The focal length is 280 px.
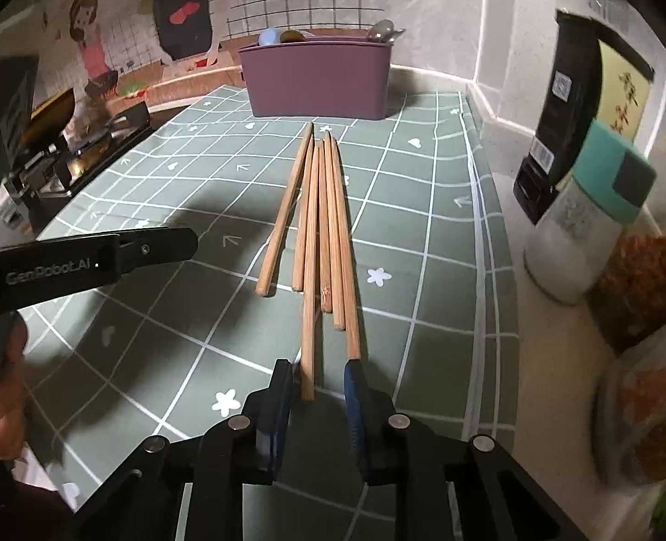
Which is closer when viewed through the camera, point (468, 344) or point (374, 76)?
point (468, 344)

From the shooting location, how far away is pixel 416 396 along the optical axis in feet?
0.38

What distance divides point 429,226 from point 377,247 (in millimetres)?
46

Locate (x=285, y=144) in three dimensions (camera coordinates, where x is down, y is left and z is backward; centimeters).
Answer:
(-13.4, 4.9, -27.7)

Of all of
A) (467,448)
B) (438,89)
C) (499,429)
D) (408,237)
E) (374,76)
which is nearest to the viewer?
(467,448)

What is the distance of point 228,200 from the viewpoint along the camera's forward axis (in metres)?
0.22

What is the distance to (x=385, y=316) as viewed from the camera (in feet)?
0.48

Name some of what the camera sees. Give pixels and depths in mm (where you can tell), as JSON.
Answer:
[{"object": "purple utensil holder", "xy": [319, 81], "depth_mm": 290}, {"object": "bottle", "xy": [567, 129]}, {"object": "green checked mat", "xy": [410, 332], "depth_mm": 138}, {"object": "teal-capped shaker", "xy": [595, 212]}]

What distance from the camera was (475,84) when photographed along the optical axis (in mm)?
328

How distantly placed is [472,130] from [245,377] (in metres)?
0.31

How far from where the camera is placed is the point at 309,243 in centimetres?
17.5

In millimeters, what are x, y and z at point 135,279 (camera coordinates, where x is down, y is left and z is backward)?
(4, 140, -166)

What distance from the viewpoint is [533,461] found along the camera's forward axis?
0.09 metres

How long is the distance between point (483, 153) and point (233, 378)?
27.0cm

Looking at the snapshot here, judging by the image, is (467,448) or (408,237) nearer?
(467,448)

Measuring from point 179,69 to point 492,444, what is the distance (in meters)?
0.74

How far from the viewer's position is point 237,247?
181 mm

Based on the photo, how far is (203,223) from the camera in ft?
0.65
